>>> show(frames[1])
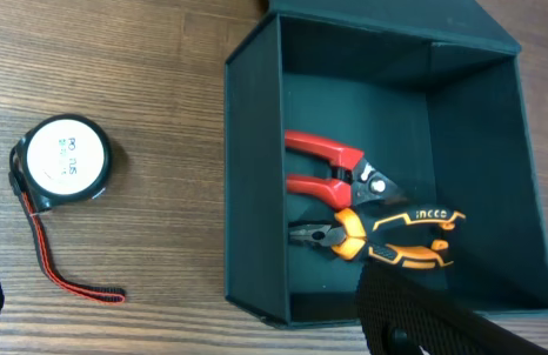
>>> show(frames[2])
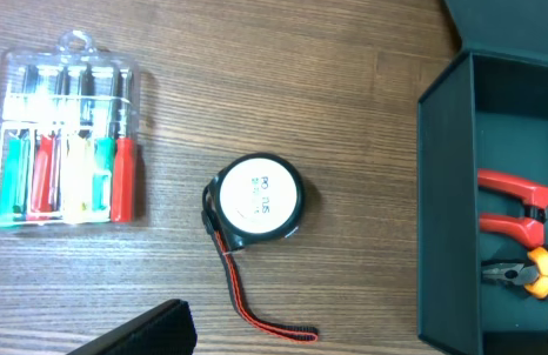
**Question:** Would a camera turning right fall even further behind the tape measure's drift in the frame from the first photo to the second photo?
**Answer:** No

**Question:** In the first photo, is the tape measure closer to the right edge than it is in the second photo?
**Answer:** No

